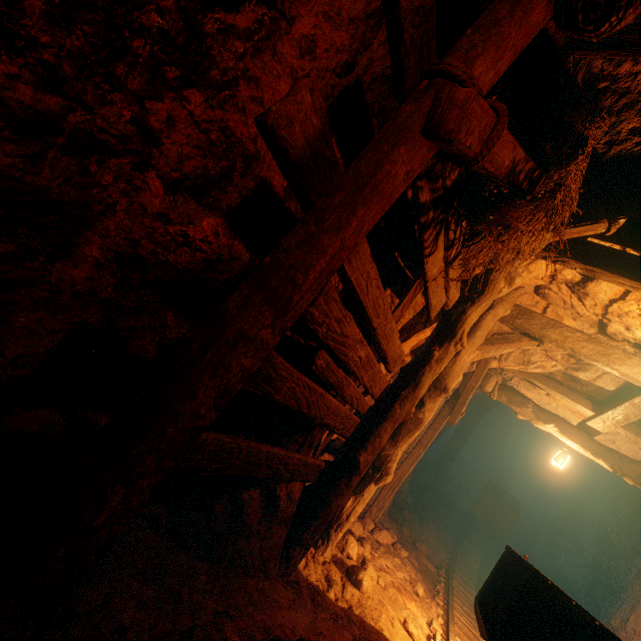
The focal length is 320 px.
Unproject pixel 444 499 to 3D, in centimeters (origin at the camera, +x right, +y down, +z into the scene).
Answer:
(424, 613, 1098)

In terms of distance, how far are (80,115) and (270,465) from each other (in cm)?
216

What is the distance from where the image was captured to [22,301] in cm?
118

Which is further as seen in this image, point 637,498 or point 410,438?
point 637,498

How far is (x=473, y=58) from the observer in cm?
141

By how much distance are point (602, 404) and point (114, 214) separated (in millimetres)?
7529

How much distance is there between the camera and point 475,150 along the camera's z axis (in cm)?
142

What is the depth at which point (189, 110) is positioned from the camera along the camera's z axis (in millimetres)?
1251

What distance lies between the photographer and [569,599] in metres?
2.44

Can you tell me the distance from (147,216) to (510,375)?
813 cm

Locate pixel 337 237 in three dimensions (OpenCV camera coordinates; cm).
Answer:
(7, -34, 131)

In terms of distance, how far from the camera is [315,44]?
4.87ft

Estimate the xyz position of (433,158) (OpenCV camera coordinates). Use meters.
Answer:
(0.65, -0.93, 1.85)

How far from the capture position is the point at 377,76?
182 cm

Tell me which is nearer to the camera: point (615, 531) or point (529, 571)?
point (529, 571)

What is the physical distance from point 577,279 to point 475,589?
787cm

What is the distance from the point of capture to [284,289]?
1.25 meters

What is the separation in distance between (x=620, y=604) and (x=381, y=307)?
9938mm

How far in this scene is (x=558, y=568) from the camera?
10.8 meters

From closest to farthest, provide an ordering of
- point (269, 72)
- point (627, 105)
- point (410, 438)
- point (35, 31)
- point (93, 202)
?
point (35, 31), point (93, 202), point (269, 72), point (627, 105), point (410, 438)

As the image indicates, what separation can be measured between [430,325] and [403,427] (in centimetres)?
142

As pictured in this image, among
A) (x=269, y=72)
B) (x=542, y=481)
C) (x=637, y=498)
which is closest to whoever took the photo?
(x=269, y=72)
